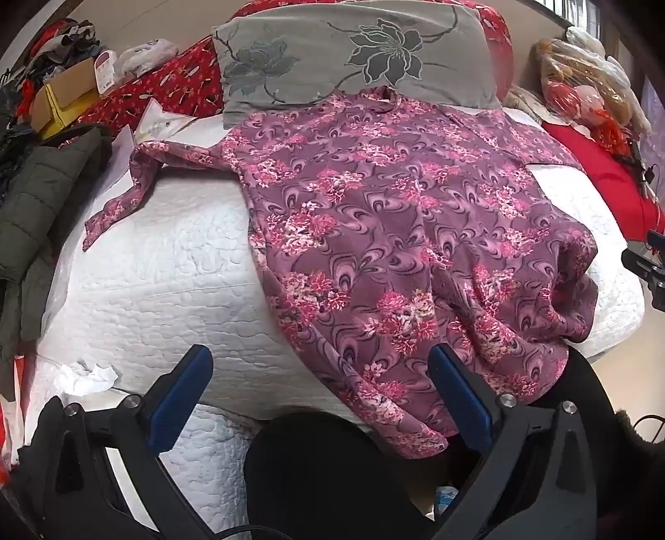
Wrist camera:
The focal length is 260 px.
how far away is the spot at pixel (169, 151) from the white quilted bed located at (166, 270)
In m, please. Roughly 0.150 meters.
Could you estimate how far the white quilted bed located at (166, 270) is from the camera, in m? 0.244 meters or so.
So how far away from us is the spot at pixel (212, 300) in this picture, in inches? I'd estimate 8.9 inches.
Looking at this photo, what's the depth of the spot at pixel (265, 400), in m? The camera is 0.219 meters from the spot at pixel (265, 400).
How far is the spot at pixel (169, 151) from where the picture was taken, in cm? It's roughly 25.1 centimeters from the lens.
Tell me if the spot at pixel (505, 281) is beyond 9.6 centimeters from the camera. Yep.
